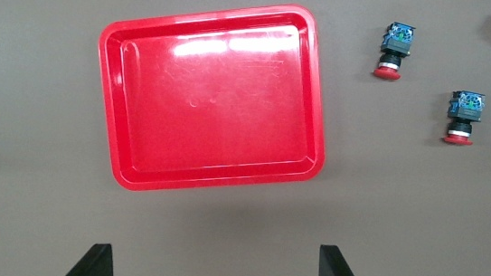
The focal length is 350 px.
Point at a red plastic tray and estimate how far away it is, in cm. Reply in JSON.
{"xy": [212, 93], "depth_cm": 55.8}
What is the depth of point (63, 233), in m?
0.601
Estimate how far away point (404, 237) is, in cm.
55.9
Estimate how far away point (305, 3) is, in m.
0.537
